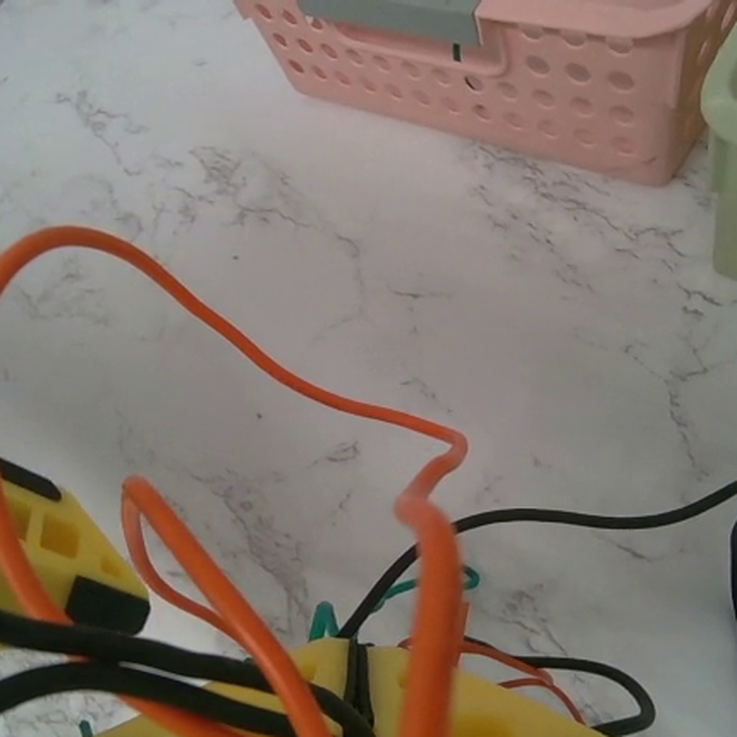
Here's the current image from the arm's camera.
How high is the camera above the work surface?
9.0 inches
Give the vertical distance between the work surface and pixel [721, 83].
3.3 inches
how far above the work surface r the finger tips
5.3 inches
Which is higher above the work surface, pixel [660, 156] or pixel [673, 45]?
pixel [673, 45]
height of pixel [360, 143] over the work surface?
0.0 inches
